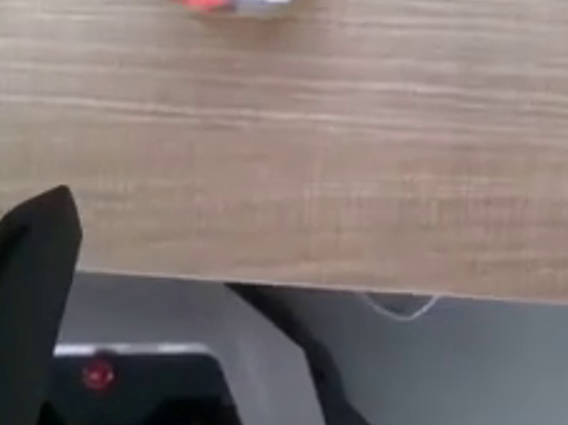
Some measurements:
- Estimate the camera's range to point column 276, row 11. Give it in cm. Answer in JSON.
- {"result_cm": 31.0}
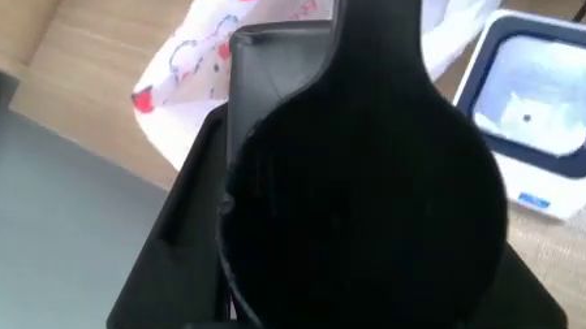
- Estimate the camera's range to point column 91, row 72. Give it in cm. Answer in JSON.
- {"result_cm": 49.8}
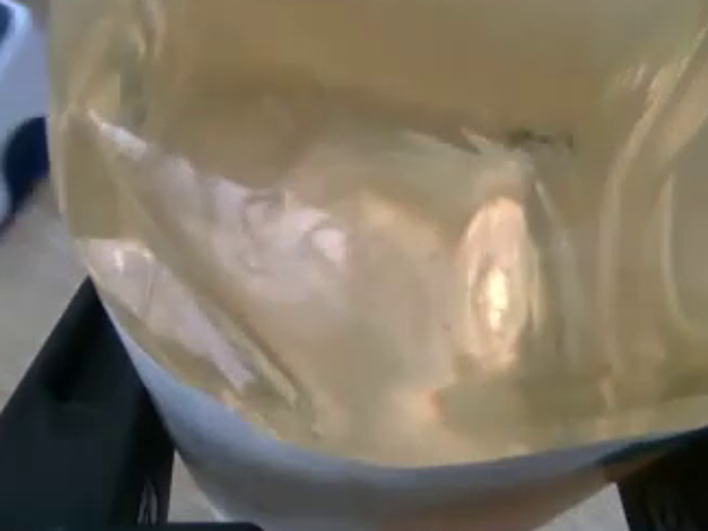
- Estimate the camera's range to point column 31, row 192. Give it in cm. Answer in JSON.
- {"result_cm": 36.0}
